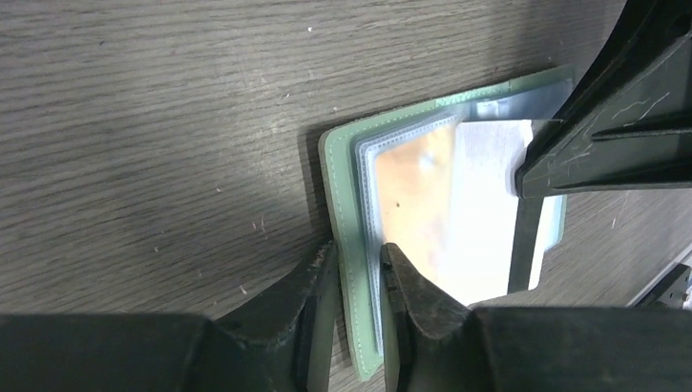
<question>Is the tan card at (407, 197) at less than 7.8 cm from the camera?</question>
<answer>No.</answer>
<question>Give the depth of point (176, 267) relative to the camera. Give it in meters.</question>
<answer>0.122 m.</answer>
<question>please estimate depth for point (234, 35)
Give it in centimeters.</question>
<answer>11.5 cm.</answer>
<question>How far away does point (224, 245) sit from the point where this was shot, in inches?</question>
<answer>5.1 in.</answer>
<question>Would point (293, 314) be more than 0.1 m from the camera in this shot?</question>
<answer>No.</answer>
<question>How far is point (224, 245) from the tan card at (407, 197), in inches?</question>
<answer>2.8 in.</answer>
